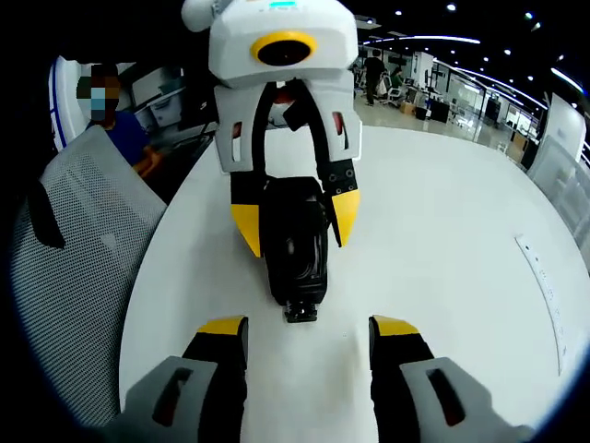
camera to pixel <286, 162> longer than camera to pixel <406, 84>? No
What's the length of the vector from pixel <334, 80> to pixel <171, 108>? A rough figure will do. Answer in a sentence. Measured in 3D, the distance from pixel <334, 80> to pixel <171, 108> is 141 cm.
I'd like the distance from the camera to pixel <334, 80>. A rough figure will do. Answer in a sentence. The camera's distance to pixel <334, 80> comes out to 10 cm.
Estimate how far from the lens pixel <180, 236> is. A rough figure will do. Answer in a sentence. Measured from the camera, pixel <180, 236> is 22 cm away.
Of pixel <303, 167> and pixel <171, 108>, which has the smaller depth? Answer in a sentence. Between pixel <303, 167> and pixel <171, 108>, the lens is nearest to pixel <303, 167>.
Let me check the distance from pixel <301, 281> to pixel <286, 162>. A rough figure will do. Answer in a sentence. The straight-line distance between pixel <301, 281> and pixel <286, 162> is 25 cm.
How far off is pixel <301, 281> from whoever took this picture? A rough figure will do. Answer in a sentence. From where the picture was taken, pixel <301, 281> is about 13 cm away.
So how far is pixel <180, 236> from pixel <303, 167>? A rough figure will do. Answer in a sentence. The distance of pixel <180, 236> from pixel <303, 167> is about 22 cm.
